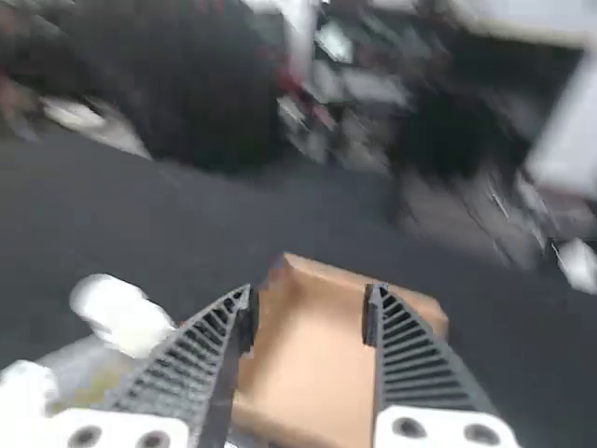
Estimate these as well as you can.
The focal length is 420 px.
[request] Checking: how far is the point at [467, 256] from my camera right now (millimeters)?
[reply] Around 455 millimeters
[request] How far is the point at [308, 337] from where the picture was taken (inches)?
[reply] Around 15.3 inches
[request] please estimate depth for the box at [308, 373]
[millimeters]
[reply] Around 366 millimeters
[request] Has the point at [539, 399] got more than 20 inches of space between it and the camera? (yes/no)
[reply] No
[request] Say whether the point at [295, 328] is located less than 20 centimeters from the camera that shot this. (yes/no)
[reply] No
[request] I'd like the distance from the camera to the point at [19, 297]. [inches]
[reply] Around 16.5 inches
